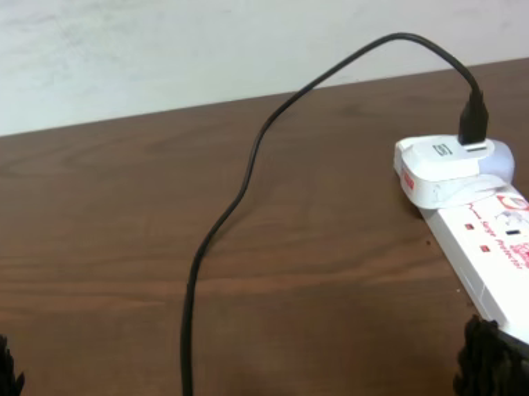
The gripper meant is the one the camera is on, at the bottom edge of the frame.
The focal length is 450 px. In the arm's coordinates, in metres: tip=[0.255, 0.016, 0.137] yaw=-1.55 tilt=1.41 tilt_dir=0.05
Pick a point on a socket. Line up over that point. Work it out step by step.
Socket: pixel (515, 251)
Where the gripper would land: below the image
Offset right in the image ≈ 0.156 m
Offset up in the image ≈ 0.154 m
Image right, in the arm's axes = (cos(yaw), sin(yaw)) = (cos(-1.55), sin(-1.55)) = (0.021, -1.000)
Image up, in the arm's axes = (-sin(yaw), cos(yaw)) = (1.000, 0.021)
Move = offset right × image right + offset up × image up = 0.156 × (0.021, -1.000) + 0.154 × (1.000, 0.021) = (0.157, -0.153) m
Target = tip + move = (0.255, 0.016) + (0.157, -0.153) = (0.412, -0.137) m
Length of the move = √(0.157² + (-0.153)²) = 0.219 m
Already lined up (within 0.02 m)? 0.219 ≥ 0.02, so no
